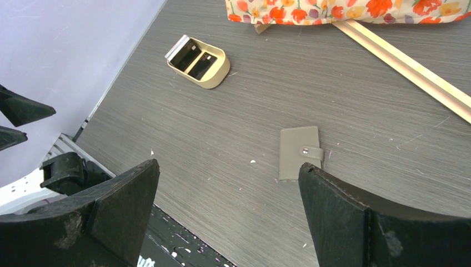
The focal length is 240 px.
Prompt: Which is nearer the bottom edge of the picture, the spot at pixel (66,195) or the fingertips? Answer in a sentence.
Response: The spot at pixel (66,195) is nearer the bottom of the picture than the fingertips.

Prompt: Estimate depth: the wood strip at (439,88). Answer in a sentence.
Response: The wood strip at (439,88) sits about 38.5 cm away.

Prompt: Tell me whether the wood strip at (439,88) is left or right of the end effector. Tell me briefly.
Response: Right.

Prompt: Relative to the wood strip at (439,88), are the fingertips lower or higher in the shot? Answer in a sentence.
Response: In the shot, the fingertips appear lower than the wood strip at (439,88).

